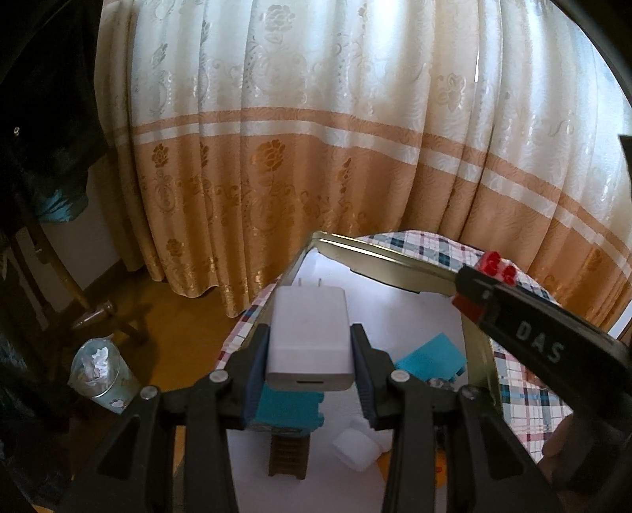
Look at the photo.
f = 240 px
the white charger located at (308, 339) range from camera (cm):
10.5
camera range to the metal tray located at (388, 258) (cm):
26.3
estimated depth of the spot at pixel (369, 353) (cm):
9.1
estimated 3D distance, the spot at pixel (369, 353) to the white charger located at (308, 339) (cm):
2.8
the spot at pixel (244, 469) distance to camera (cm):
11.2
